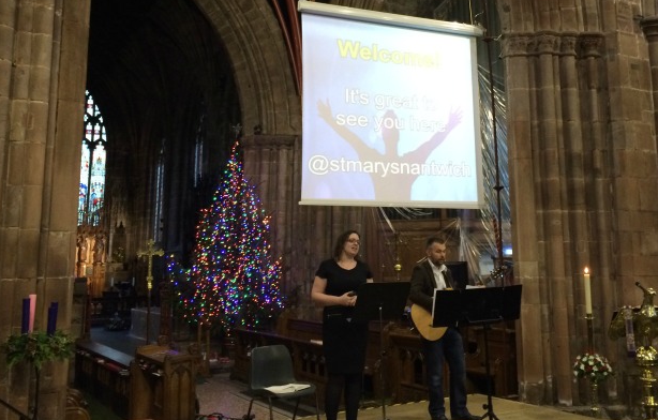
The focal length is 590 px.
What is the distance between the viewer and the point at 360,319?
3.91 metres

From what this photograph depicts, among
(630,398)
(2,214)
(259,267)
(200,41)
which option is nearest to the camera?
(2,214)

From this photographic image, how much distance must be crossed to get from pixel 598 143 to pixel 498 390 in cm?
324

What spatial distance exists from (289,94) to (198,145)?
32.8 feet

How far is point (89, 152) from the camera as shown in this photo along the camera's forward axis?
90.0ft

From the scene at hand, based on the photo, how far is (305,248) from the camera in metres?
13.4

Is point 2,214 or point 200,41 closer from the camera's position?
point 2,214

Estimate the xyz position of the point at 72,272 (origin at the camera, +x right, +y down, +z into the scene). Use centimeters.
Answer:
(-213, 52, 501)

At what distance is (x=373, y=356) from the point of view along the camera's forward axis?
9.10 metres

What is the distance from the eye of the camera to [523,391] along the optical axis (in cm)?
658

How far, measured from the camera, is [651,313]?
5.83 m

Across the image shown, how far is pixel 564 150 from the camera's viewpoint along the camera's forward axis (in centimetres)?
707

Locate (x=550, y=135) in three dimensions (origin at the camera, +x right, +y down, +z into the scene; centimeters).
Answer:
(264, -89, 699)

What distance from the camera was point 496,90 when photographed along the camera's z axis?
38.9ft

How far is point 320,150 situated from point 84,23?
2.46 meters

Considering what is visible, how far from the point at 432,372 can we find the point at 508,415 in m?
1.02

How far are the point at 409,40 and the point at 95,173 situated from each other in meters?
23.9

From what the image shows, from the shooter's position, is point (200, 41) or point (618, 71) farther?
point (200, 41)

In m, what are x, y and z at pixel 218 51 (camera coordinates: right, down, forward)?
(-3.68, -5.26, 19.75)

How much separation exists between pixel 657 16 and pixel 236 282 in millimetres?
8489

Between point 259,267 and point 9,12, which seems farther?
point 259,267

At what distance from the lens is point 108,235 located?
2646cm

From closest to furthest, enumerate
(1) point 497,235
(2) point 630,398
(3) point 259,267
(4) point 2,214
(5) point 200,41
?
(4) point 2,214 → (2) point 630,398 → (1) point 497,235 → (3) point 259,267 → (5) point 200,41
